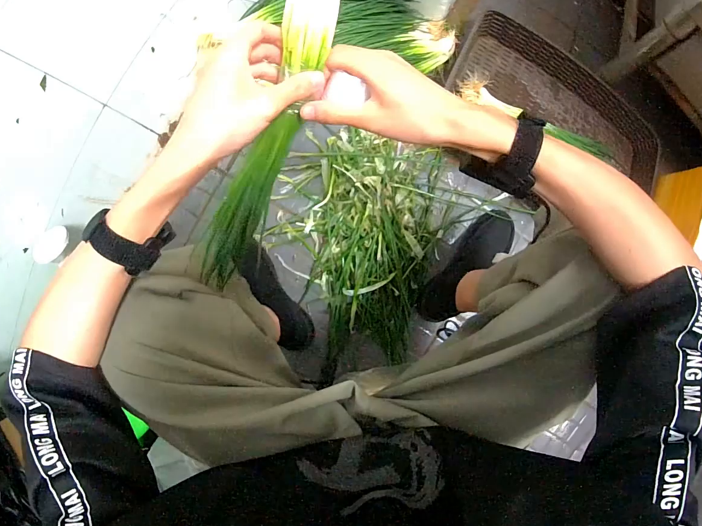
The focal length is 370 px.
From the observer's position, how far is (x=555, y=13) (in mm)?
755

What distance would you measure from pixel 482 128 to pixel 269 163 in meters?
0.193

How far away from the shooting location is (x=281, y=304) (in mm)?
791

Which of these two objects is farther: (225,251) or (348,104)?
(225,251)

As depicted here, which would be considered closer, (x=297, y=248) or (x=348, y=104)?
(x=348, y=104)

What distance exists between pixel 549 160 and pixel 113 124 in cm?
69.6

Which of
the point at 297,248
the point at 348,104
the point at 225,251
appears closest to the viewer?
the point at 348,104

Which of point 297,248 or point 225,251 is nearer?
point 225,251

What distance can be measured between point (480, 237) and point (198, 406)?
67.0cm

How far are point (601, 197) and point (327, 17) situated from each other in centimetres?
24.9

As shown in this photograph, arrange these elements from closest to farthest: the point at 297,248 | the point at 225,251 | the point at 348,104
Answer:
the point at 348,104
the point at 225,251
the point at 297,248

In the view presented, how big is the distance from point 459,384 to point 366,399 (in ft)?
0.378

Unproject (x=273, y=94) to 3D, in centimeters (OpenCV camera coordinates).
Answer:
(-5.5, -12.6, 25.0)

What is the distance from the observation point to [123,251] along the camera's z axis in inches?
9.16

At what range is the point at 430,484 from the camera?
332mm

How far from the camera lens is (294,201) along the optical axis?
2.593 feet

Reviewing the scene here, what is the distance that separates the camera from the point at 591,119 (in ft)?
2.584

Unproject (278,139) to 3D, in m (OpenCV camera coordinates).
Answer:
(-0.063, -0.111, 0.314)

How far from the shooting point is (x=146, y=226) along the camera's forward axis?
23.6 cm

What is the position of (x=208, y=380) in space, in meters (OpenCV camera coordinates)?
(-0.146, 0.125, 0.351)

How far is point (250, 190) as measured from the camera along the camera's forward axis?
0.344 metres

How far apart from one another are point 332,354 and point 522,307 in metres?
0.529

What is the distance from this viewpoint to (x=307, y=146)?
0.783 meters
